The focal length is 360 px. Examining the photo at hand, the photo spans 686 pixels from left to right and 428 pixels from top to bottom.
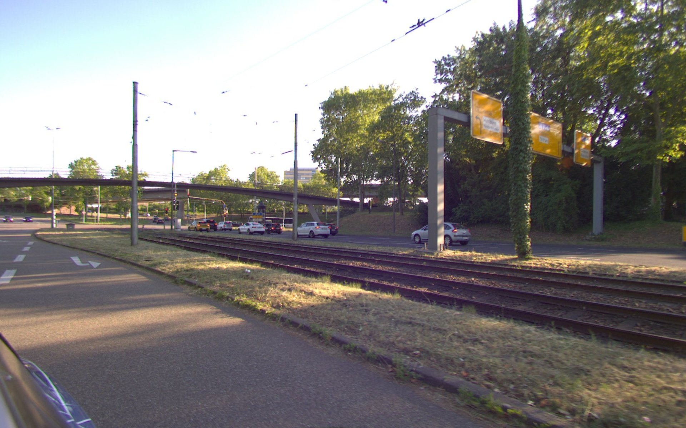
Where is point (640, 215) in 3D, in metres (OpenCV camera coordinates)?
(22.59, 0.20, 26.62)

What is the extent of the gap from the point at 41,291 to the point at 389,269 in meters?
8.66

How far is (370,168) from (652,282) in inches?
1546

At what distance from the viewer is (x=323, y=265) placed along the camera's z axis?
38.1 feet

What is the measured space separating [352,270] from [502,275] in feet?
13.7

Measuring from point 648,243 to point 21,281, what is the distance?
103ft

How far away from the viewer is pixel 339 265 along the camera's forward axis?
456 inches

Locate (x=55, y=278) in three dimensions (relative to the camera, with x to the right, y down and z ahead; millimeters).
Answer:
(-7570, 1726, 9563)

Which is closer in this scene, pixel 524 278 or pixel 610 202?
pixel 524 278

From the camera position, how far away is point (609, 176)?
26.3 m

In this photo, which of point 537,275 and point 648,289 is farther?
point 537,275

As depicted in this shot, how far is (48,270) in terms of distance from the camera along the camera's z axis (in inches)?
452

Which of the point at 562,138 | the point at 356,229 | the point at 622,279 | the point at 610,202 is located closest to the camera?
the point at 622,279

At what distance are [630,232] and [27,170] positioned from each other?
6116 centimetres

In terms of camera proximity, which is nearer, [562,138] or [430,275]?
[430,275]

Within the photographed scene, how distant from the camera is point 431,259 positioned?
43.5ft

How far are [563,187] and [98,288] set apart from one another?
3052cm

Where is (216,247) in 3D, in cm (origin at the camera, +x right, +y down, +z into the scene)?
(-719, 202, 2120)

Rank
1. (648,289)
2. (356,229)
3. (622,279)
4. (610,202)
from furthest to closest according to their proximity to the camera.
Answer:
(356,229)
(610,202)
(622,279)
(648,289)

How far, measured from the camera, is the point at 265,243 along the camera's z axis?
23372mm

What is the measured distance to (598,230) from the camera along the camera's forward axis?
25.3 m

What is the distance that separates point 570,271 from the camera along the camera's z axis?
980cm

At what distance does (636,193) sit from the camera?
28.0 meters
